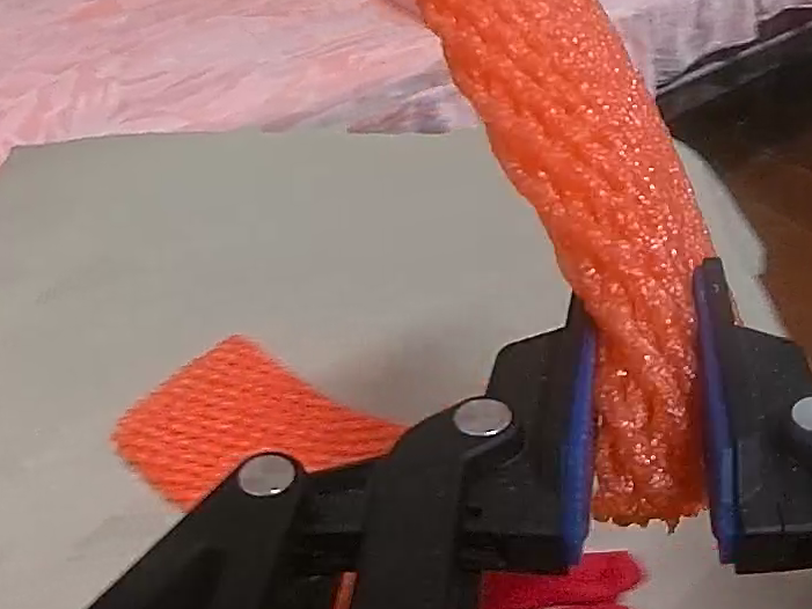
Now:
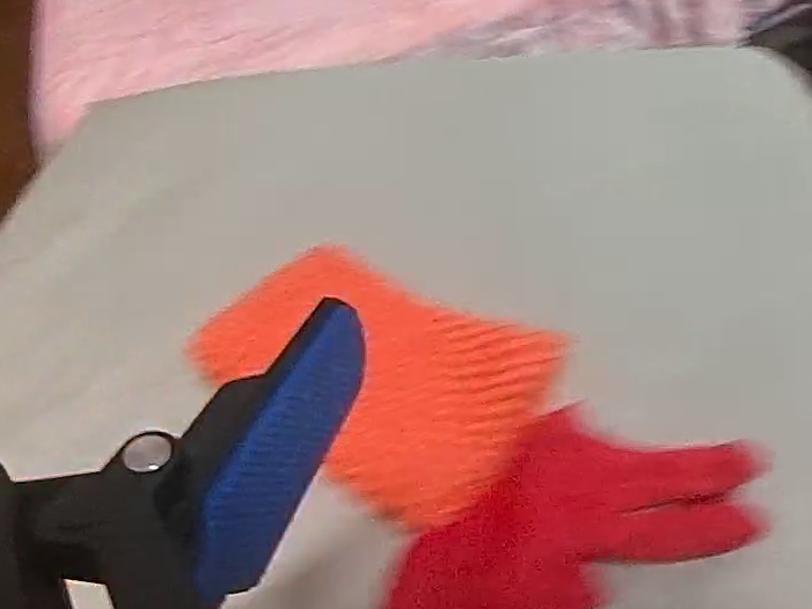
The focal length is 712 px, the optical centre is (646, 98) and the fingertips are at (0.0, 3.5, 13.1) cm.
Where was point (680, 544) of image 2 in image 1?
out of view
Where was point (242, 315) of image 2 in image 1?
[164, 403]
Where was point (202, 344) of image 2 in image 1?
[128, 429]
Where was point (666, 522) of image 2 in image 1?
out of view
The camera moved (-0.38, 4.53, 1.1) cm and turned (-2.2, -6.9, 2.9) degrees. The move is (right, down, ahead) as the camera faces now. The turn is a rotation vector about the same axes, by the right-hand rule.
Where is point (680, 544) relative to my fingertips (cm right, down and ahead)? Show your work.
Same point in image 1: out of view, so can't triangulate
Depth by eye ≈ 21.0 cm
Right of the camera ≈ 1.2 cm
Down from the camera ≈ 15.4 cm
From the fingertips = (right, down, depth) − fingertips = (1.2, 15.4, 21.0) − (0.0, 3.5, 13.1) = (1.2, 11.9, 7.9) cm
Would closing now pinch that exact spot? no
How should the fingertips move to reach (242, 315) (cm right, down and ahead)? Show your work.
Same point in image 1: (164, 403)
Lens distortion: too large to triangulate
Depth by eye ≈ 27.0 cm
Right of the camera ≈ -18.0 cm
Down from the camera ≈ 9.7 cm
From the fingertips = (right, down, depth) − fingertips = (-18.0, 9.7, 27.0) − (0.0, 3.5, 13.1) = (-18.0, 6.2, 13.9) cm
Would closing now pinch that exact spot? no
